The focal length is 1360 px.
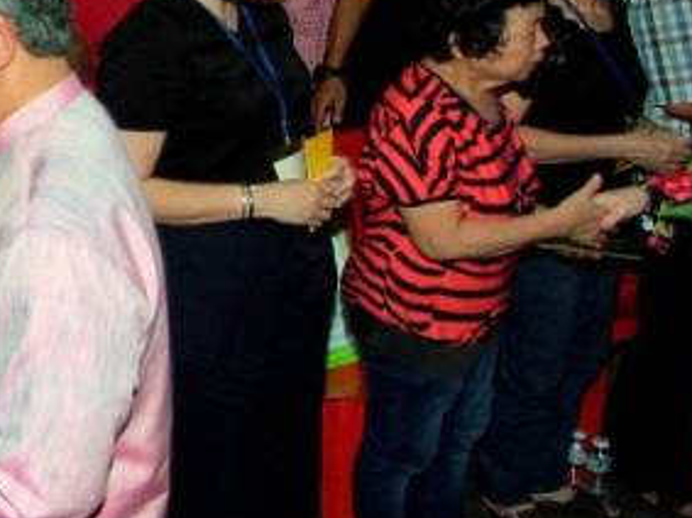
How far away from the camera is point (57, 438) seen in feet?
4.89

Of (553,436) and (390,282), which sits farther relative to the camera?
(553,436)

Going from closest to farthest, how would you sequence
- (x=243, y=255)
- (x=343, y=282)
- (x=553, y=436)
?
1. (x=243, y=255)
2. (x=343, y=282)
3. (x=553, y=436)

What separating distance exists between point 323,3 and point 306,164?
2296mm

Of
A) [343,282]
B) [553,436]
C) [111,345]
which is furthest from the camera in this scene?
[553,436]

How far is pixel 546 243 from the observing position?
3.13m

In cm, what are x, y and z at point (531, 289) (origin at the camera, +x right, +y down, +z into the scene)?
(46, 8, 346)

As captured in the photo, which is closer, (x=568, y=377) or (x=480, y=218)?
(x=480, y=218)

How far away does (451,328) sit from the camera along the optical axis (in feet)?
9.61

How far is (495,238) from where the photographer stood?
9.21ft

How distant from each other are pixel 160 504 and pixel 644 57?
6.65ft

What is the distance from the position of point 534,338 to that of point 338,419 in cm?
55

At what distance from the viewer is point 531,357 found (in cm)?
353

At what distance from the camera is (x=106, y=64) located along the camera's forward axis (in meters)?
2.49

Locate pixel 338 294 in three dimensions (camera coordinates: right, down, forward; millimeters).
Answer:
(-18, 82, 3154)

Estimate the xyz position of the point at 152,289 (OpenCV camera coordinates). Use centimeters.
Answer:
(-23, 4, 162)

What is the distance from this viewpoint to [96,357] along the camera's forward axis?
1499 mm

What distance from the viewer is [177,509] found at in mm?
2799

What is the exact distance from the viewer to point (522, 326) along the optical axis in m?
3.52

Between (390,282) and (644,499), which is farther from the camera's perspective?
(644,499)

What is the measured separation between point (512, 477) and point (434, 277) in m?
1.03

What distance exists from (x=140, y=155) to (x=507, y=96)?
1066 millimetres

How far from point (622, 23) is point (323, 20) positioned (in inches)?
66.6
